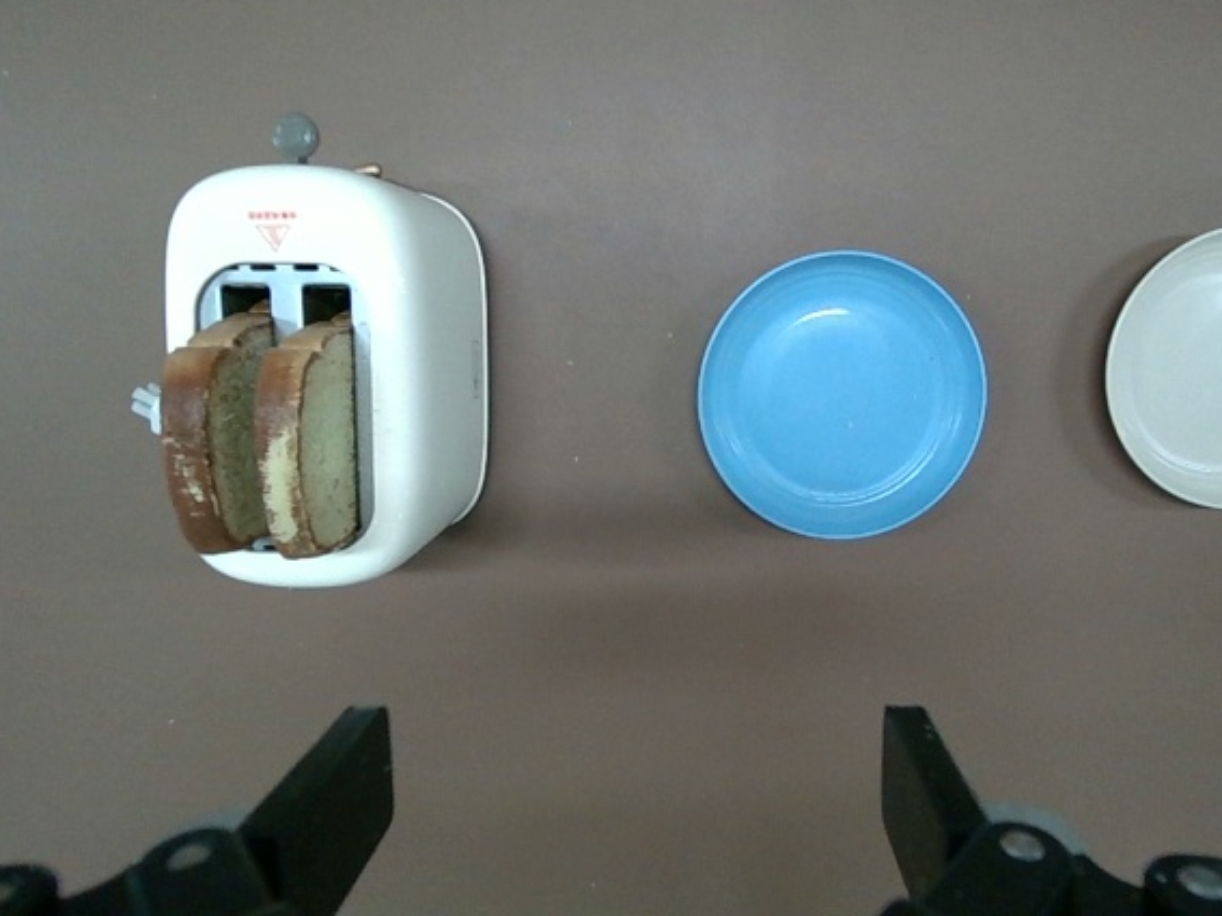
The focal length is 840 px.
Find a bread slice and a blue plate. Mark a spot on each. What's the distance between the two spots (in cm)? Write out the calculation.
Bread slice: at (304, 408), depth: about 36.9 cm
Blue plate: at (841, 376), depth: about 59.1 cm
Difference in the image plane: about 27.8 cm
Depth difference = 59.1 - 36.9 = 22.2 cm
Straight-line distance = sqrt(difference in the image plane^2 + depth difference^2) = sqrt(27.8^2 + 22.2^2) = 35.6 cm
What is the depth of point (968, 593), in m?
0.615
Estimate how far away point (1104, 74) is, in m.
0.573
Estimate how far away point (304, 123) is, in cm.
43.3
